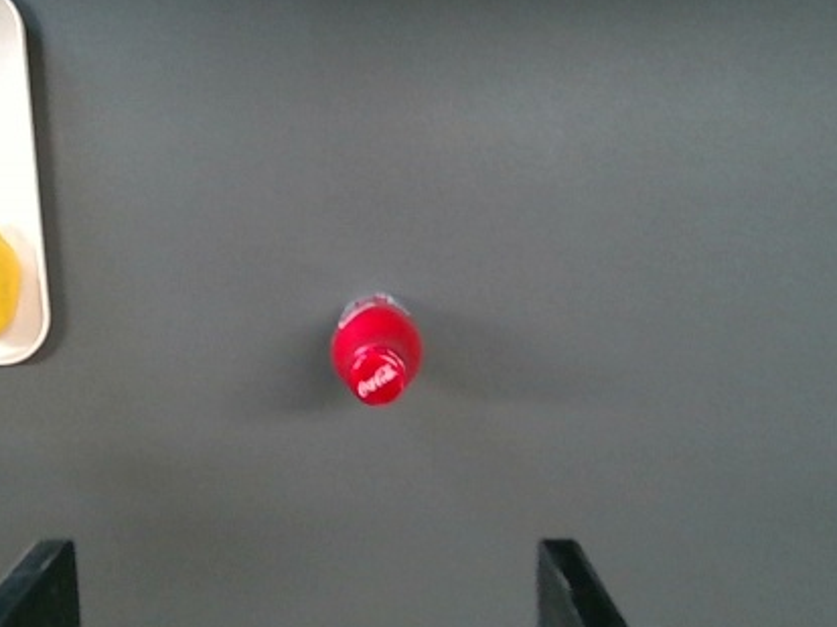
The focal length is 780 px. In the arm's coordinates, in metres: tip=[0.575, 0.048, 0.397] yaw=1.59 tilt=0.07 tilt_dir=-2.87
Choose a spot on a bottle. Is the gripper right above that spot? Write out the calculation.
Bottle: pixel (375, 350)
Going straight down, the gripper lands at: (342, 344)
Offset right in the picture: about 0.019 m
Offset up in the picture: about 0.001 m
Picture right, in the arm's axes = (cos(yaw), sin(yaw)) = (cos(1.59), sin(1.59)) = (-0.019, 1.000)
Picture up, in the arm's axes = (-sin(yaw), cos(yaw)) = (-1.000, -0.019)
Move = offset right * picture right + offset up * picture up = 0.019 * (-0.019, 1.000) + 0.001 * (-1.000, -0.019) = (-0.001, 0.019) m
Goal = tip + move = (0.575, 0.048) + (-0.001, 0.019) = (0.574, 0.067) m
Distance to move = sqrt((-0.001)^2 + 0.019^2) = 0.019 m
Lined up (within 0.02 m)? 0.019 < 0.02, so yes
